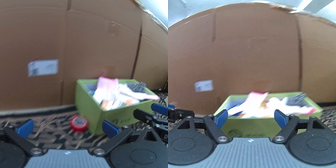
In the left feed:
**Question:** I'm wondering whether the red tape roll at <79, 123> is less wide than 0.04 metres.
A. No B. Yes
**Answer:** A. No

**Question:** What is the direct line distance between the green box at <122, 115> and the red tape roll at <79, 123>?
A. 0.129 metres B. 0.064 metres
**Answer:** A. 0.129 metres

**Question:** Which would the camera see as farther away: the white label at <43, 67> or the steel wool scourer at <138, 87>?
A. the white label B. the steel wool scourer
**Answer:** B. the steel wool scourer

